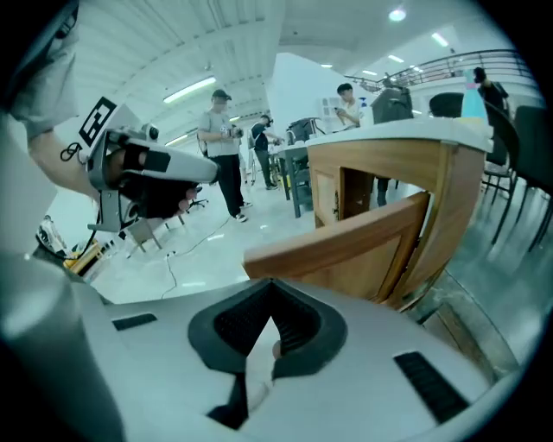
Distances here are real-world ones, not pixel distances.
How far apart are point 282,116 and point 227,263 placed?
352.3 centimetres

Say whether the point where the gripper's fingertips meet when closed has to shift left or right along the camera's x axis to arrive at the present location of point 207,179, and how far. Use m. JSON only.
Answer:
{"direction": "left", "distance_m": 0.067}

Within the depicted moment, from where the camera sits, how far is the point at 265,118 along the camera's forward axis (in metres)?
2.093

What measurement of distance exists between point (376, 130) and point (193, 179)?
306 millimetres

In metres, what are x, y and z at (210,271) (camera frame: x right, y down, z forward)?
(-0.580, 0.507, 1.067)

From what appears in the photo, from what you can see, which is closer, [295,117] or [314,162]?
[314,162]

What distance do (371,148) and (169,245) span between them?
7.417 feet

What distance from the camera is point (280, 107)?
273.5cm

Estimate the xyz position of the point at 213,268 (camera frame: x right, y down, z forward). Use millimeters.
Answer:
(-553, 488, 1089)

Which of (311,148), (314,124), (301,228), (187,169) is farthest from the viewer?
(314,124)

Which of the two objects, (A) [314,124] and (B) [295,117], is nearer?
(A) [314,124]

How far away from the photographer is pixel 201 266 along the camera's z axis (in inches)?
44.73

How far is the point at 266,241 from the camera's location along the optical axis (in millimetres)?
1309

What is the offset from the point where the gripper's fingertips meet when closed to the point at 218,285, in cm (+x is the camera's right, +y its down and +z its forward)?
(-44.0, 50.3, 81.8)

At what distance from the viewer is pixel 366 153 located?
0.748ft

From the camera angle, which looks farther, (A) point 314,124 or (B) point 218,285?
(A) point 314,124

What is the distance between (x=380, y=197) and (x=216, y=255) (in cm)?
138.8

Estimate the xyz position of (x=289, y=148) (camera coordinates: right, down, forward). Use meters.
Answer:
(0.145, -0.652, 1.177)

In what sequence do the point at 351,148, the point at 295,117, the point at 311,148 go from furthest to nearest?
the point at 295,117 → the point at 311,148 → the point at 351,148

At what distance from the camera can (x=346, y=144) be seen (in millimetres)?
290

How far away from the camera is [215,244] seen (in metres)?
1.420

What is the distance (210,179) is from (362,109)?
2.531 feet

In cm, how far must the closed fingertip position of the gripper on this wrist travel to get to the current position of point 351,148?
34.2

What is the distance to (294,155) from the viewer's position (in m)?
1.208

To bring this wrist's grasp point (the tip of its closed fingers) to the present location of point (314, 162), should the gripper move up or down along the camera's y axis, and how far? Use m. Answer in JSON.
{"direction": "up", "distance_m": 0.296}

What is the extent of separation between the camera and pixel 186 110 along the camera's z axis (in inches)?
108.96

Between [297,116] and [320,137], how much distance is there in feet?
11.335
